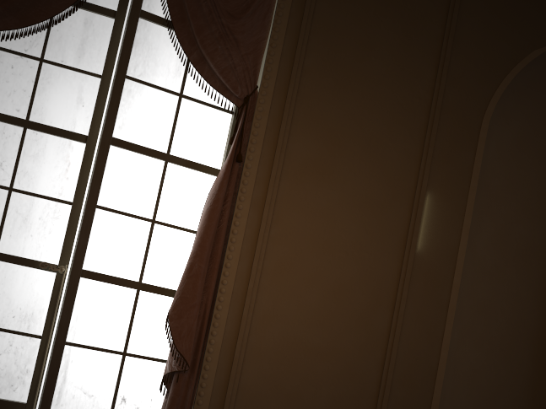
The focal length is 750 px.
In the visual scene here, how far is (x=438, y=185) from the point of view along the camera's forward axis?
3.40 meters

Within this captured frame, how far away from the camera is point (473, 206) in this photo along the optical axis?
3.36 metres

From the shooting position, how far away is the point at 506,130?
362cm

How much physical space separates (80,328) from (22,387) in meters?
0.38

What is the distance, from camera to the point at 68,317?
3266 millimetres

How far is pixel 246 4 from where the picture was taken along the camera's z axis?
356 cm

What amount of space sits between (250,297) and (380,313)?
58cm

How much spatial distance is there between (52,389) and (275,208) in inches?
50.2

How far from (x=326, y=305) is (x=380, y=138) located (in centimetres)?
80

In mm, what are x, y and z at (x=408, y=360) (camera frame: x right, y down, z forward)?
(590, 682, 3248)

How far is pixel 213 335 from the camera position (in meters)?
3.29

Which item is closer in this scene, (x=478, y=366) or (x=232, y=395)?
(x=232, y=395)

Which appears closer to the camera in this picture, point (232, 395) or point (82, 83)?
point (232, 395)

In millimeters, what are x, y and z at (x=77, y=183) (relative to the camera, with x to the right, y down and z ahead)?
(-907, -97, 3458)

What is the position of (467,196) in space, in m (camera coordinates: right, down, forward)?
(0.86, -0.03, 3.36)

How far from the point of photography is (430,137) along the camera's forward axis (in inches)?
135

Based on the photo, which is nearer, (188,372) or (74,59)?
(188,372)

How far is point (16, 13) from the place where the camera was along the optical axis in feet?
10.7

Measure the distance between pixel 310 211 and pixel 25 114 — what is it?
4.54ft

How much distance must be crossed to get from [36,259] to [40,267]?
43 mm

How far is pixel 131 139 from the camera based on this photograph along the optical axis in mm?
3487
